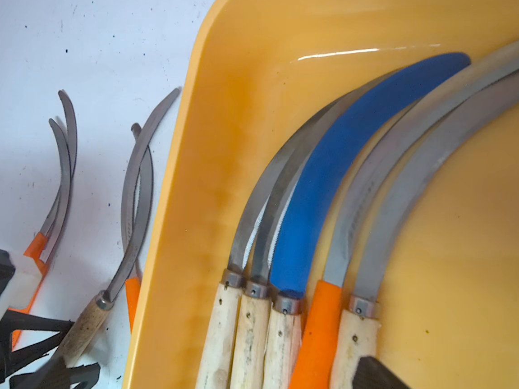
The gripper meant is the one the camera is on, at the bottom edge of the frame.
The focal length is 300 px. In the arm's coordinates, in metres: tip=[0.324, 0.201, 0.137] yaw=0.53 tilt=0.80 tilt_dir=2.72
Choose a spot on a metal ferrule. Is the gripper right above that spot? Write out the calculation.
Metal ferrule: pixel (287, 305)
Going straight down, the gripper lands at: (305, 319)
Error right in the picture ≈ -0.010 m
Error up in the picture ≈ 0.006 m
Picture right, in the arm's axes = (cos(yaw), sin(yaw)) = (cos(0.53), sin(0.53)) = (0.863, 0.506)
Picture up, in the arm's axes = (-sin(yaw), cos(yaw)) = (-0.506, 0.863)
Move = error right × picture right + error up × picture up = -0.010 × (0.863, 0.506) + 0.006 × (-0.506, 0.863) = (-0.012, 0.000) m
Target = tip + move = (0.324, 0.201) + (-0.012, 0.000) = (0.312, 0.201) m
Length of the move = √((-0.012)² + 0.000²) = 0.012 m
Lined up (within 0.02 m)? 0.012 < 0.02, so yes
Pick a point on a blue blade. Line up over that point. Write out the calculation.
Blue blade: pixel (419, 78)
Going straight down, the gripper lands at: (305, 319)
Error right in the picture ≈ 0.070 m
Error up in the picture ≈ 0.131 m
Picture right, in the arm's axes = (cos(yaw), sin(yaw)) = (cos(0.53), sin(0.53)) = (0.863, 0.506)
Picture up, in the arm's axes = (-sin(yaw), cos(yaw)) = (-0.506, 0.863)
Move = error right × picture right + error up × picture up = 0.070 × (0.863, 0.506) + 0.131 × (-0.506, 0.863) = (-0.006, 0.148) m
Target = tip + move = (0.324, 0.201) + (-0.006, 0.148) = (0.318, 0.349) m
Length of the move = √((-0.006)² + 0.148²) = 0.148 m
Lined up before the move (within 0.02 m)? 0.148 ≥ 0.02, so no
